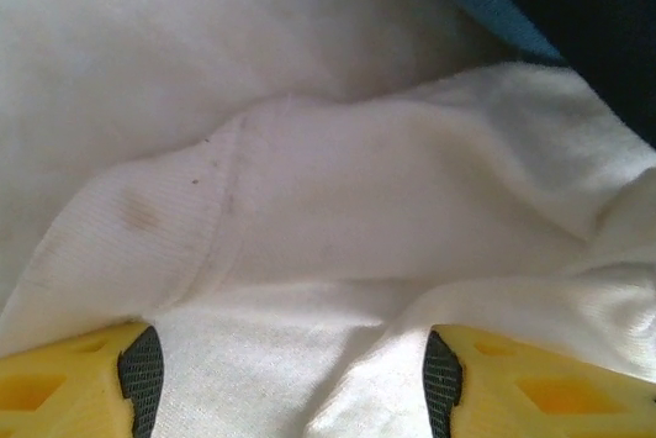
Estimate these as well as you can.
the cloth @ (295, 248) relative to gripper	Right 1 mm, up 17 mm and forward 9 mm
